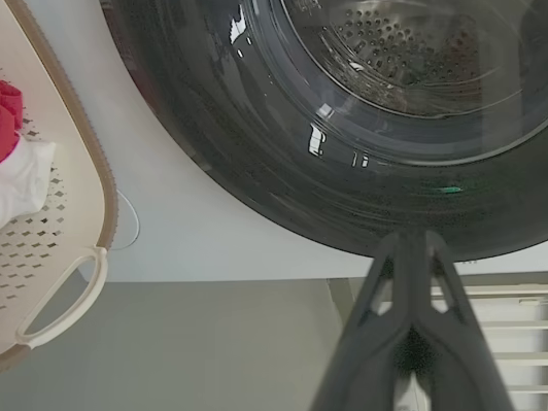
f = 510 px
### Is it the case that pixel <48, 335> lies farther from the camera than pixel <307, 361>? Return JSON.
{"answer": false}

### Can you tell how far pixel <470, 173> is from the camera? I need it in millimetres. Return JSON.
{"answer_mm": 462}

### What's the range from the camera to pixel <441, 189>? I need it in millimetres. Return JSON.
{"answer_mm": 478}

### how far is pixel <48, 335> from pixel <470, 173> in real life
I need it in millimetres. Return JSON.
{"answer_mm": 393}

